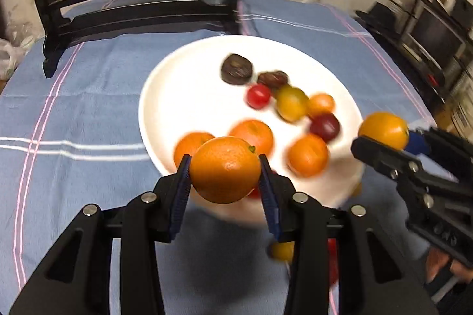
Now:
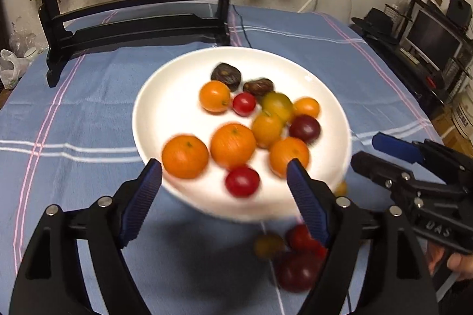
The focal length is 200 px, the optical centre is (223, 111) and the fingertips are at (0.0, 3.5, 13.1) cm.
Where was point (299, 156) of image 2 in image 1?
[317, 154]
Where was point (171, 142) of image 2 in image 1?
[185, 139]
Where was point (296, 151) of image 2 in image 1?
[316, 149]
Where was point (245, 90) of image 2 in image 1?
[261, 81]
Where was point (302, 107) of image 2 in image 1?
[318, 103]
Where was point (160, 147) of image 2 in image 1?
[171, 143]
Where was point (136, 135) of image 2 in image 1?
[143, 130]
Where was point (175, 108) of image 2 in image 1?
[184, 100]
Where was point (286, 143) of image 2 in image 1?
[306, 140]
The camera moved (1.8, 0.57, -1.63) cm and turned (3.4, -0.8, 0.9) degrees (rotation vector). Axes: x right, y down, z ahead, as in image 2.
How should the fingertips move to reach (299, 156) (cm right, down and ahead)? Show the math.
In image 1: (317, 154)
Lens distortion: too large to triangulate
Depth by eye ≈ 17.3 cm
Right of the camera ≈ 7.0 cm
Down from the camera ≈ 4.2 cm
From the fingertips = (right, down, depth) - fingertips = (7.0, 4.2, 17.3) - (0.0, 3.5, 13.1) = (7.0, 0.7, 4.2) cm
Between the fingers? no
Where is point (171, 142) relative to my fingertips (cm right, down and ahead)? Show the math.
In image 1: (185, 139)
Lens distortion: small
Corrected for the turn = (185, 139) rotated by (-3.4, 0.8, -0.9) degrees = (188, 152)
Shift in x = 188 - 171 = 17 px
Pixels from centre = 188 - 223 = -35 px
Depth = (focal length · move right - pixels from centre · move ahead) / shift = (200 · 1.8 - (-35) · (-1.63)) / 17 = (360 - 57.05) / 17 = 302.95 / 17 = 17.8 cm
Right of the camera ≈ -4.8 cm
Down from the camera ≈ 2.9 cm
From the fingertips = (right, down, depth) - fingertips = (-4.8, 2.9, 17.8) - (0.0, 3.5, 13.1) = (-4.8, -0.6, 4.7) cm
Between the fingers? no
